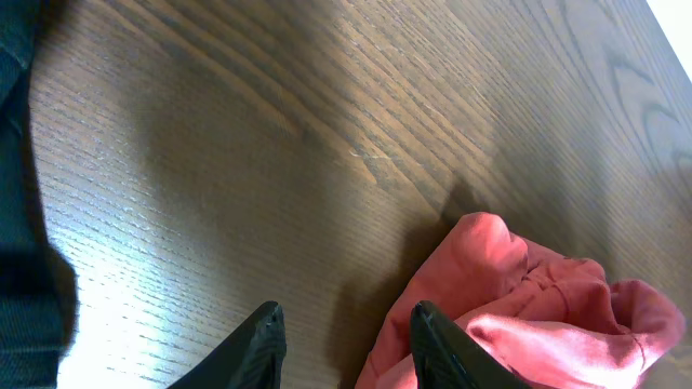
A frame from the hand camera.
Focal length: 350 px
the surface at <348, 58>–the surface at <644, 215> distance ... 43.3 cm.
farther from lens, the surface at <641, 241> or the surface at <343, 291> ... The surface at <641, 241>.
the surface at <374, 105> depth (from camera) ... 22.9 cm.
